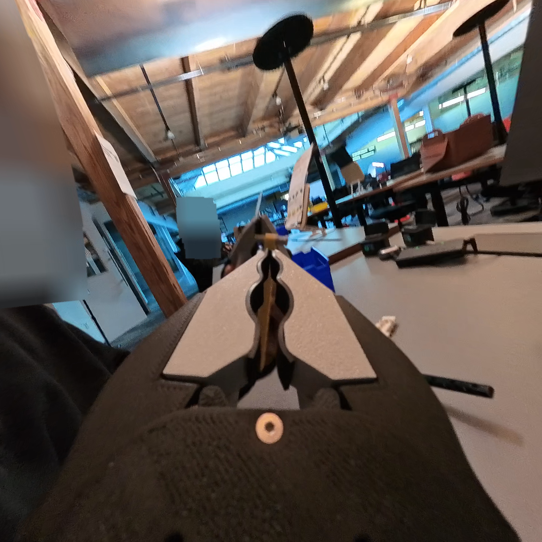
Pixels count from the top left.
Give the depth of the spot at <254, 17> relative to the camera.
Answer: about 1.91 meters
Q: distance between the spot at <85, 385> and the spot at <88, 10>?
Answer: about 2.64 meters
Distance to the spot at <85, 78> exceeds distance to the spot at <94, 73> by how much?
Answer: about 0.69 meters
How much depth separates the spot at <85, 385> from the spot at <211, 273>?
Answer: about 1.93 meters
